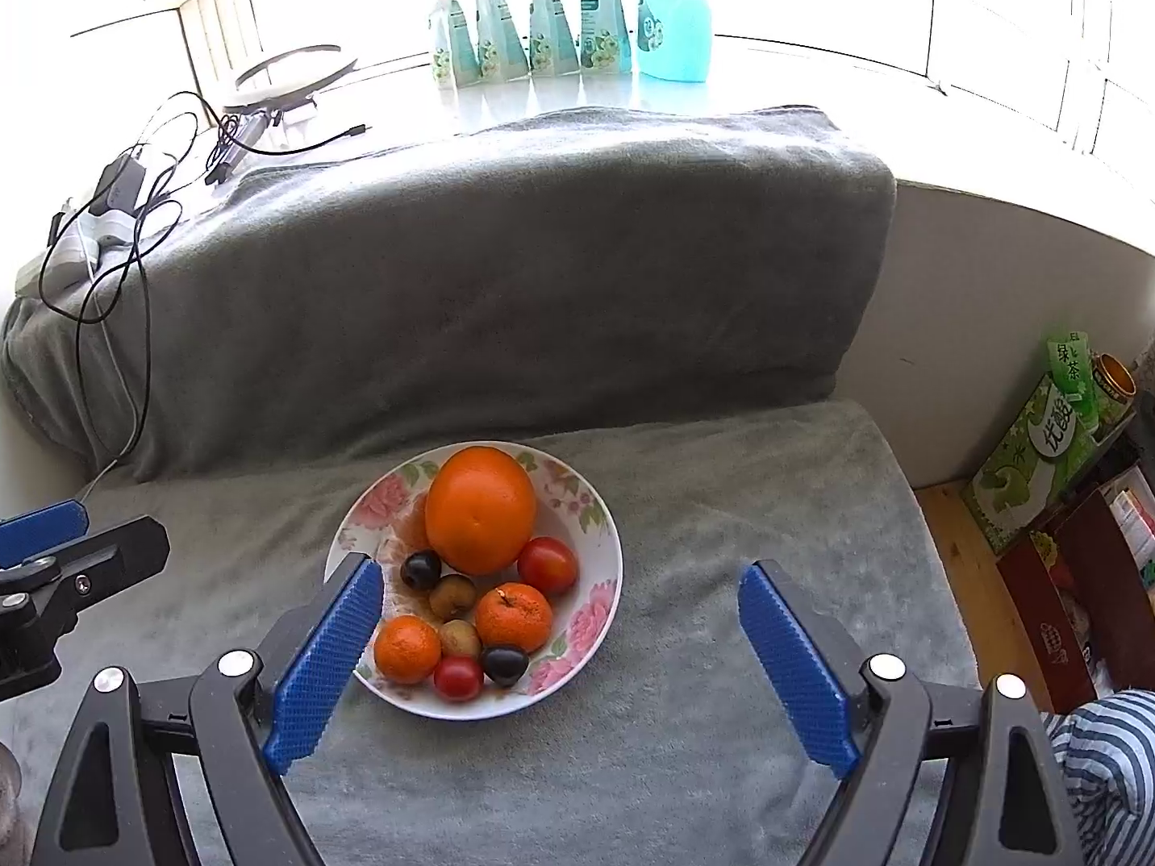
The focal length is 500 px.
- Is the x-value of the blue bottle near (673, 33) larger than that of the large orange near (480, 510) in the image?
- Yes.
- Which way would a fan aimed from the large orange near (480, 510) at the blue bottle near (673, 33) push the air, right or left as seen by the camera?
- Right.
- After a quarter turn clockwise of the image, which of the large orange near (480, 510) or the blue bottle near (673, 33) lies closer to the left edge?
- The large orange.
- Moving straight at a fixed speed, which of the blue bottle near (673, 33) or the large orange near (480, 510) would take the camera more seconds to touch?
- The blue bottle.
